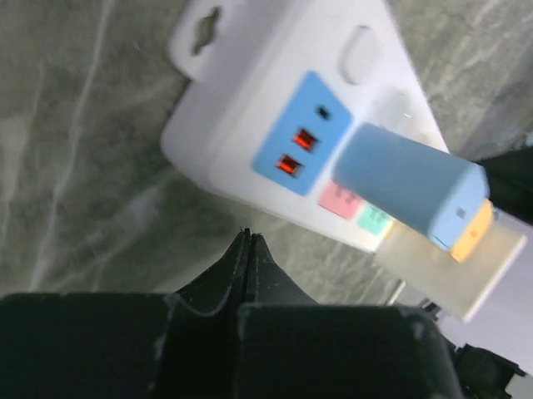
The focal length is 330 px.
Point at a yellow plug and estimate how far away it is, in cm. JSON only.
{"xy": [481, 222], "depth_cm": 14.8}
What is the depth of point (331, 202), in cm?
13.4
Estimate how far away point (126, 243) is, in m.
0.119
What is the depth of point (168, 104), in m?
0.104
